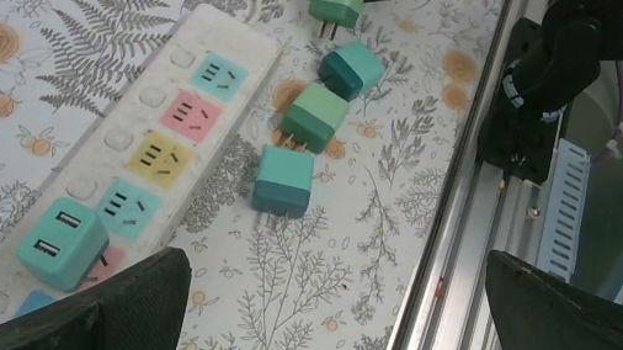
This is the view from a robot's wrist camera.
fingers to the blue-green cube plug at pixel <282, 185> forward along the approach axis: 15.3 cm
forward gap from the gripper tips along the gripper's axis to the teal plug at pixel <69, 237>: 6.4 cm
distance, fingertips to the white power strip: 22.3 cm
the blue-green cube plug at pixel <282, 185> sideways distance from gripper: Left: 3.9 cm
end effector lateral offset to the teal plug at pixel <69, 237>: Left: 14.1 cm
